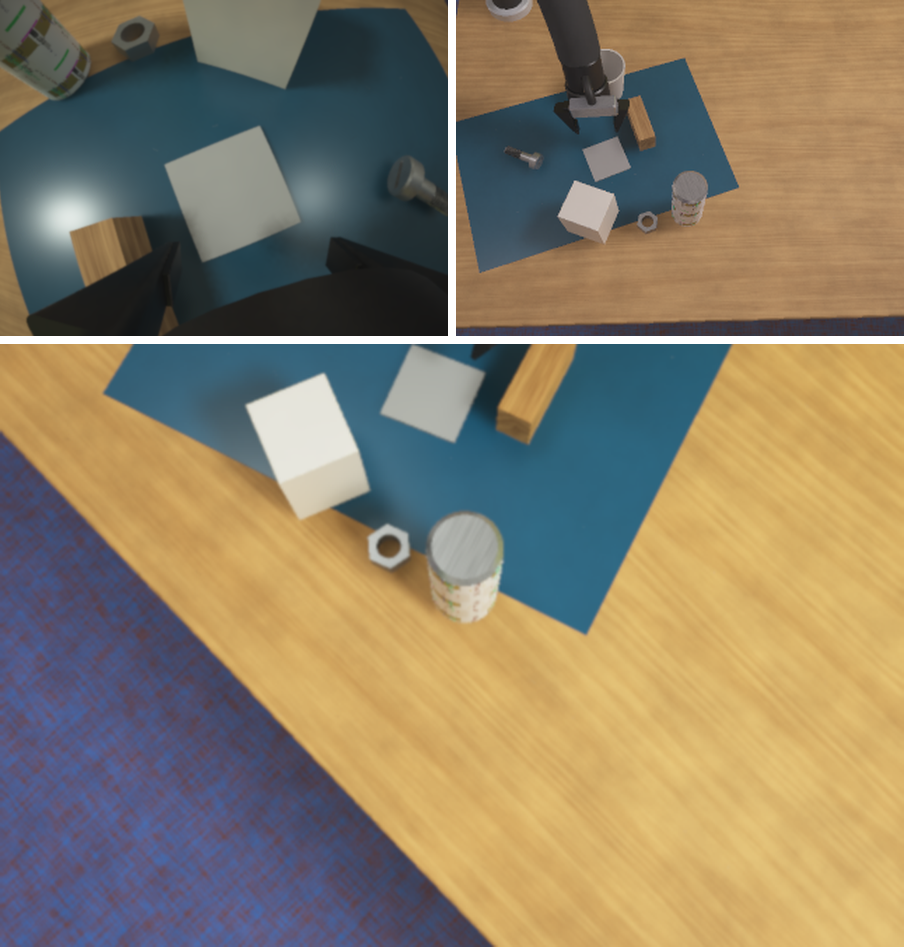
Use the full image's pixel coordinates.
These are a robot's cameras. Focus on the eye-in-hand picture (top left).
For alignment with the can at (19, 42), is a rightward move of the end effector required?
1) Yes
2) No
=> 2) No
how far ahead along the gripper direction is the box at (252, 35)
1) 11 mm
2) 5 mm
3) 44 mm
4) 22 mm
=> 3) 44 mm
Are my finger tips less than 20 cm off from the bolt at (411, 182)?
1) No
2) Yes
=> 2) Yes
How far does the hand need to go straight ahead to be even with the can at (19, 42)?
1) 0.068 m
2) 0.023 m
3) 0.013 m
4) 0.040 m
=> 2) 0.023 m
